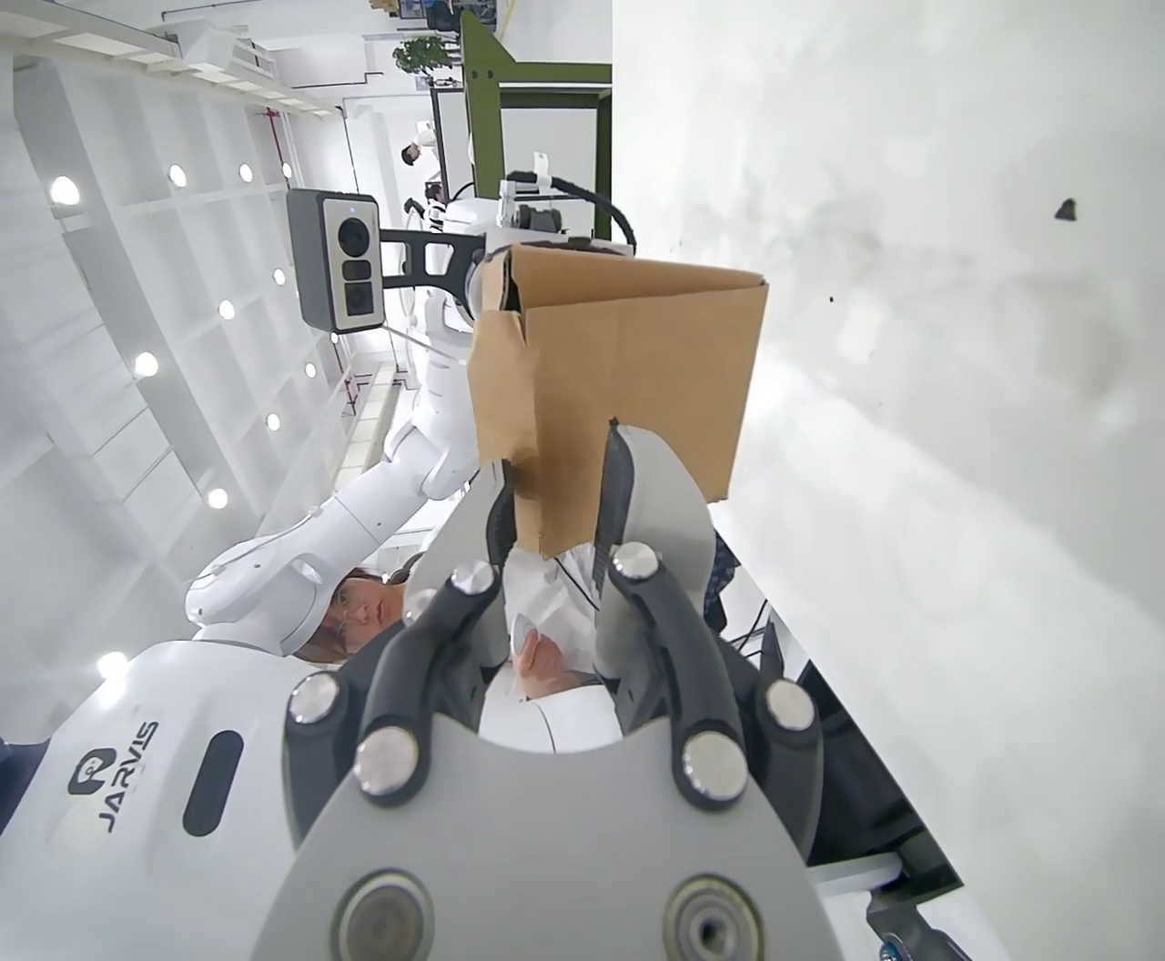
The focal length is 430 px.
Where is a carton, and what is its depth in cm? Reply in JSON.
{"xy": [580, 341], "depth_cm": 12.4}
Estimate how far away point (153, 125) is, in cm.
368.4
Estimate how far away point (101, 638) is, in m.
3.06
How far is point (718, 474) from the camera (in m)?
0.17
